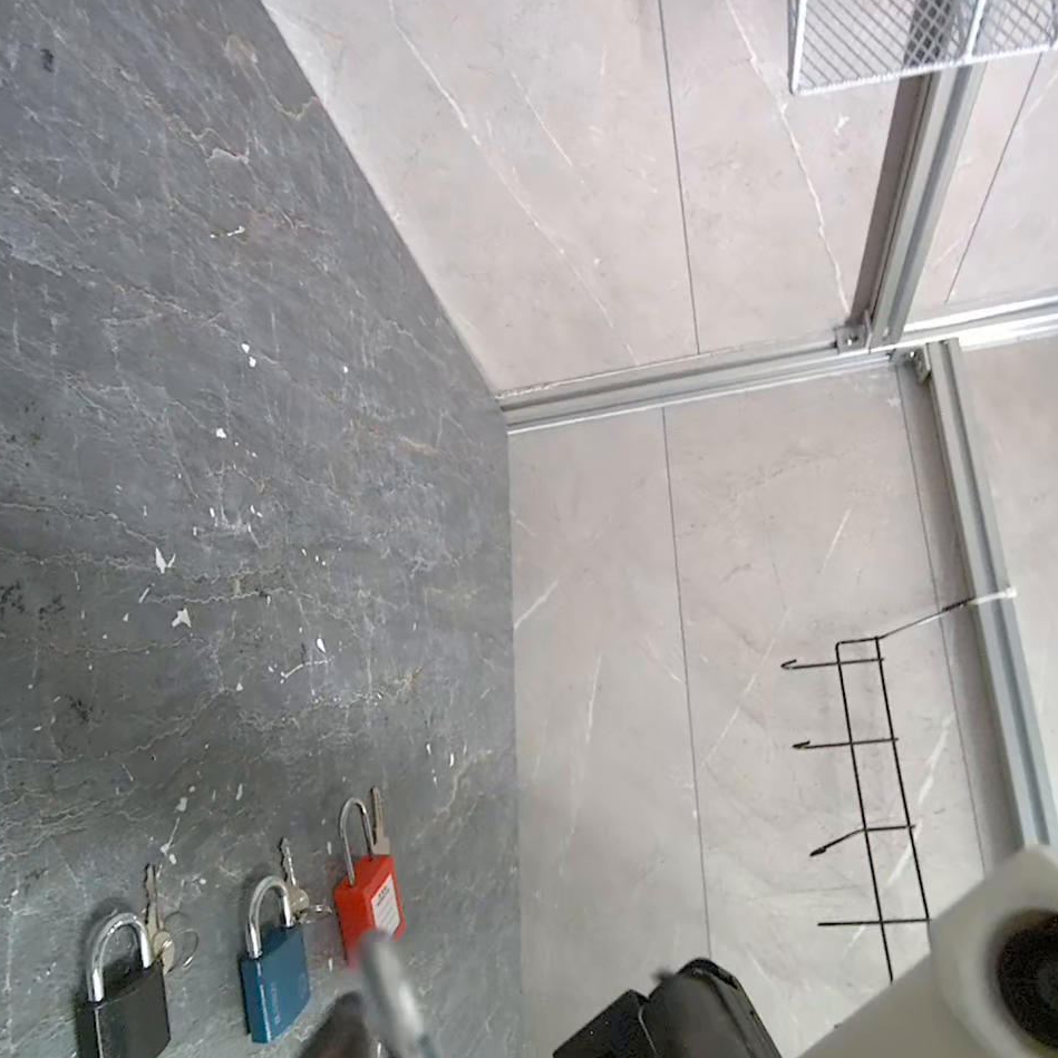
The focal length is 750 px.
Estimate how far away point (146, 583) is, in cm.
30.2
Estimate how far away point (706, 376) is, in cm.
85.2
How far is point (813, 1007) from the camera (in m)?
0.699
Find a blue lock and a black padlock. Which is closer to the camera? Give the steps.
Blue lock: pixel (272, 966), depth: about 33.6 cm
Black padlock: pixel (124, 1021), depth: about 25.7 cm
Depths: 25.7 < 33.6
Closer: black padlock
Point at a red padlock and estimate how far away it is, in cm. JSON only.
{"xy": [369, 905], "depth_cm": 41.1}
